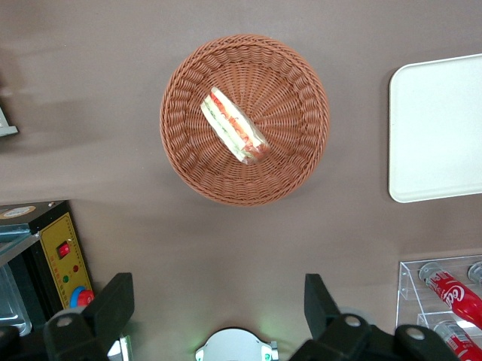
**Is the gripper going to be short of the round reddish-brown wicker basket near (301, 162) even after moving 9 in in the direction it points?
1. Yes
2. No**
1

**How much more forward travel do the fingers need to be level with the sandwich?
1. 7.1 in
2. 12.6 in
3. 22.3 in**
2

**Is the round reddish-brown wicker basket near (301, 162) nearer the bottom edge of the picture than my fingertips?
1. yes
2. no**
2

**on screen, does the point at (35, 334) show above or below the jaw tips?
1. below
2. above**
1

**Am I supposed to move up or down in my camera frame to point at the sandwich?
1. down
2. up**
2

